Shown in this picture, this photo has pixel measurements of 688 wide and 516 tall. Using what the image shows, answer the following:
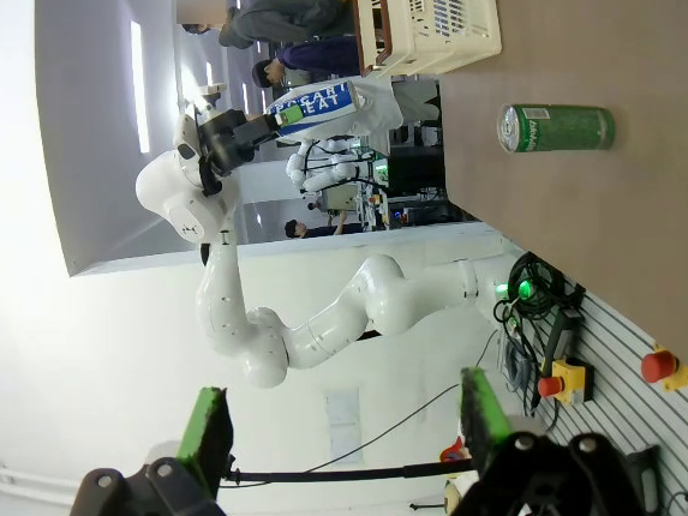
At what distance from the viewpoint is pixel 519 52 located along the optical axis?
23.59 inches

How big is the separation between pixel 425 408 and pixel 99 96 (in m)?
2.721

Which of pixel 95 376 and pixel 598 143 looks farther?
pixel 95 376

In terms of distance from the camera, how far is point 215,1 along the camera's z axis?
1.669 m

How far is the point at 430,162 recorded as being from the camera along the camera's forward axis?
3.189 metres

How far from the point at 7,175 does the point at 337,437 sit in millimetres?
2293

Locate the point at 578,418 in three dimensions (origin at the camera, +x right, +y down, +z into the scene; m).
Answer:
(0.482, 0.328, 0.756)

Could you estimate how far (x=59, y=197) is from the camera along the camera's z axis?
191.1 cm

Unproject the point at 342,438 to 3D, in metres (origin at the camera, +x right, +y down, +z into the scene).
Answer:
(-0.008, 0.991, 2.228)

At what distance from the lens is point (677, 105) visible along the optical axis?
11.81 inches

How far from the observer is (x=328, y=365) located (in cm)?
209.6

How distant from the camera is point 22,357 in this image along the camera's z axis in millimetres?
2040

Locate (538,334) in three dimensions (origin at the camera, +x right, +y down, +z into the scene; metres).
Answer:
(0.442, 0.172, 0.903)

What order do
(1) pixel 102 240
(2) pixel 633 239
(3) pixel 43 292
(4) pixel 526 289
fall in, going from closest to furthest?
(2) pixel 633 239
(4) pixel 526 289
(3) pixel 43 292
(1) pixel 102 240

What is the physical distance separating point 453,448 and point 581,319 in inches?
29.08

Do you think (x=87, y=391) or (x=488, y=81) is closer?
(x=488, y=81)

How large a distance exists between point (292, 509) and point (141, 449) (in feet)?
3.420

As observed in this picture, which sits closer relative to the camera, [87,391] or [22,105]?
[22,105]

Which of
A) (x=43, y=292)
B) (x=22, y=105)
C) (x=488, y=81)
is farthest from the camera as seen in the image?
(x=43, y=292)

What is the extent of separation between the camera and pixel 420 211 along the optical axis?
380.1 centimetres

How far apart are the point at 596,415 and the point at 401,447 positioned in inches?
68.20

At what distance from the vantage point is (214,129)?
2.152 ft

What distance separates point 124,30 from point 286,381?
107.10 inches
